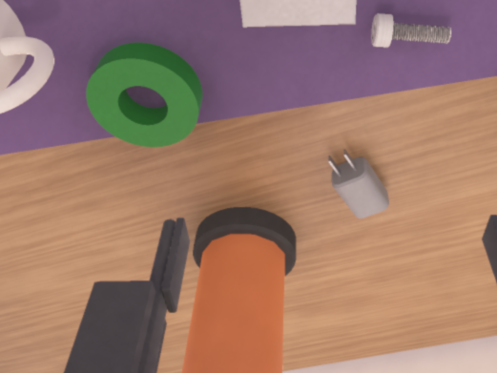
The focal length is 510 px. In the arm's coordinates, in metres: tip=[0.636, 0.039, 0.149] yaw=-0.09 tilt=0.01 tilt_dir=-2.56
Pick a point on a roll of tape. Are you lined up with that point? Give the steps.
Roll of tape: at (151, 73)
Where the gripper would land: (322, 5)
Offset right in the picture ≈ -0.104 m
Offset up in the picture ≈ -0.063 m
Picture right, in the arm's axes = (cos(yaw), sin(yaw)) = (cos(-0.09), sin(-0.09)) = (0.996, -0.090)
Picture up, in the arm's axes = (-sin(yaw), cos(yaw)) = (0.090, 0.996)
Move = offset right × picture right + offset up × picture up = -0.104 × (0.996, -0.090) + (-0.063) × (0.090, 0.996) = (-0.109, -0.053) m
Goal = tip + move = (0.636, 0.039) + (-0.109, -0.053) = (0.527, -0.014) m
Distance to move = √((-0.109)² + (-0.053)²) = 0.121 m
Lined up (within 0.02 m)? 0.121 ≥ 0.02, so no
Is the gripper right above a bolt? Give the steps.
Bolt: at (405, 31)
Where the gripper would land: (322, 5)
Offset right in the picture ≈ 0.051 m
Offset up in the picture ≈ -0.039 m
Picture right, in the arm's axes = (cos(yaw), sin(yaw)) = (cos(-0.09), sin(-0.09)) = (0.996, -0.090)
Picture up, in the arm's axes = (-sin(yaw), cos(yaw)) = (0.090, 0.996)
Move = offset right × picture right + offset up × picture up = 0.051 × (0.996, -0.090) + (-0.039) × (0.090, 0.996) = (0.047, -0.043) m
Goal = tip + move = (0.636, 0.039) + (0.047, -0.043) = (0.683, -0.004) m
Distance to move = √(0.047² + (-0.043)²) = 0.064 m
Lined up (within 0.02 m)? 0.064 ≥ 0.02, so no
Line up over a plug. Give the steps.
Plug: at (359, 186)
Where the gripper would land: (322, 5)
Offset right in the picture ≈ 0.031 m
Offset up in the picture ≈ -0.160 m
Picture right, in the arm's axes = (cos(yaw), sin(yaw)) = (cos(-0.09), sin(-0.09)) = (0.996, -0.090)
Picture up, in the arm's axes = (-sin(yaw), cos(yaw)) = (0.090, 0.996)
Move = offset right × picture right + offset up × picture up = 0.031 × (0.996, -0.090) + (-0.160) × (0.090, 0.996) = (0.016, -0.162) m
Goal = tip + move = (0.636, 0.039) + (0.016, -0.162) = (0.652, -0.123) m
Distance to move = √(0.016² + (-0.162)²) = 0.163 m
Lined up before the move (within 0.02 m)? 0.163 ≥ 0.02, so no
